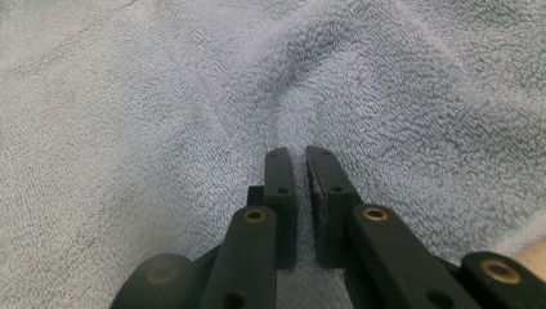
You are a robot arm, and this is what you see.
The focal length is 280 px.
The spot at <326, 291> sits 0.09 m from the camera.
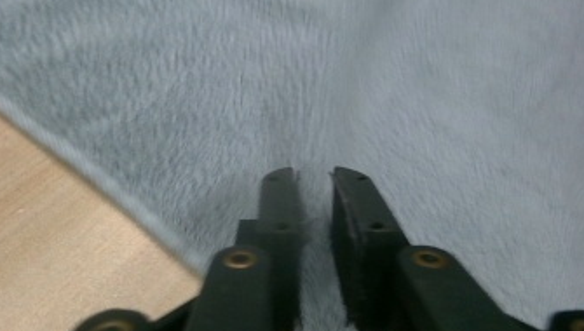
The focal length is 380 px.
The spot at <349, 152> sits 0.14 m from the camera.
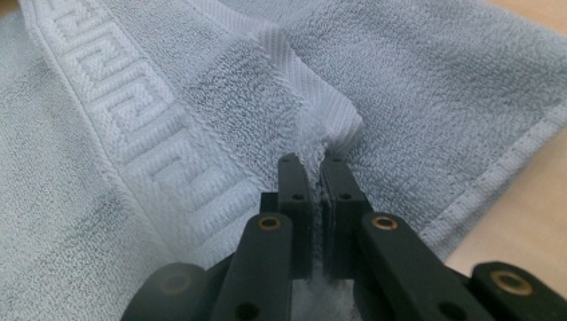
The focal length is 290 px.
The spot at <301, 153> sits 0.11 m from the camera.
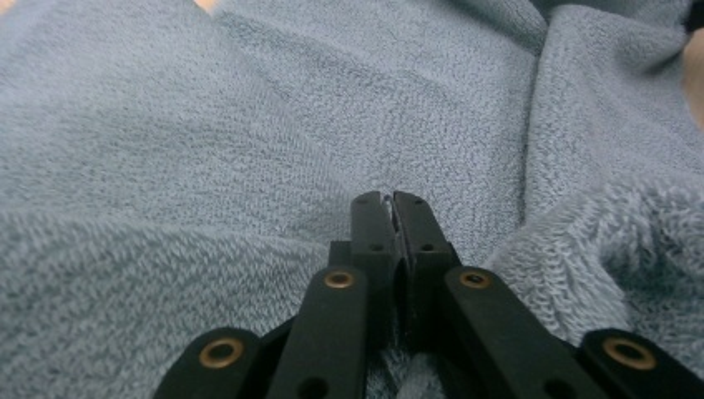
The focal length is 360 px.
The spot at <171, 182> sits 0.11 m from the camera.
